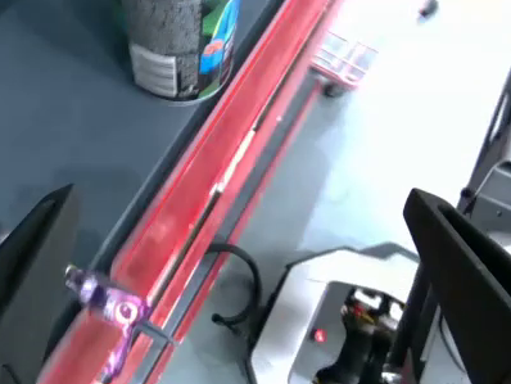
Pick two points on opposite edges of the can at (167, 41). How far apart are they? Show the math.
Physical size ~ 5.6 cm
Edges: (129, 41), (233, 41)
Size in pixels = 233 - 129 = 104 px
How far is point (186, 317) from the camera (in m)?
1.049
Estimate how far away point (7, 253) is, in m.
0.093
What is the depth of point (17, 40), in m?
0.251
